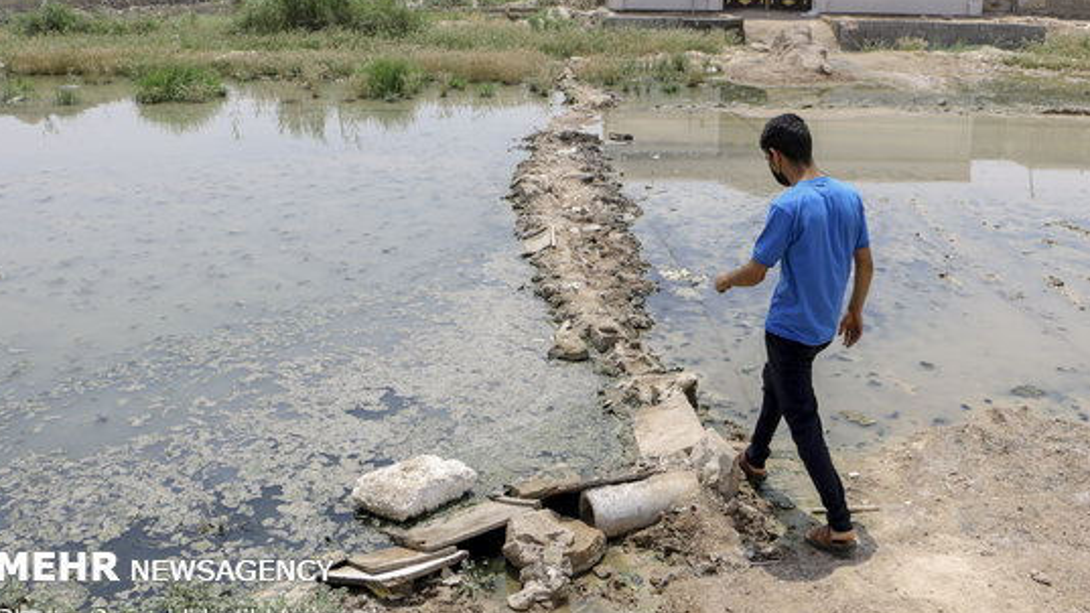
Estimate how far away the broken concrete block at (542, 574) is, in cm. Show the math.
Endpoints: (533, 547), (532, 606)
Physical span: about 20.7 cm
Span in the image = sqrt((533 - 532)^2 + (606 - 547)^2) = 59 px
Focal length: about 1030 px
Depth = focal length * physical span / span in the image = 1030 * 20.7 / 59 = 361.4 cm
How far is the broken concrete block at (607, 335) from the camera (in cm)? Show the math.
Endpoints: (587, 334), (623, 334)
Physical span: about 20.5 cm
Span in the image = 623 - 587 = 36 px
Depth = focal length * physical span / span in the image = 1030 * 20.5 / 36 = 586.5 cm
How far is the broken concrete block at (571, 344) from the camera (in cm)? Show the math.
Endpoints: (548, 350), (588, 350)
Physical span: about 22.5 cm
Span in the image = 588 - 548 = 40 px
Depth = focal length * physical span / span in the image = 1030 * 22.5 / 40 = 579.4 cm
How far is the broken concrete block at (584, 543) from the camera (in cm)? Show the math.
Endpoints: (576, 519), (576, 576)
Physical span: about 21.0 cm
Span in the image = 576 - 519 = 57 px
Depth = focal length * physical span / span in the image = 1030 * 21.0 / 57 = 379.5 cm
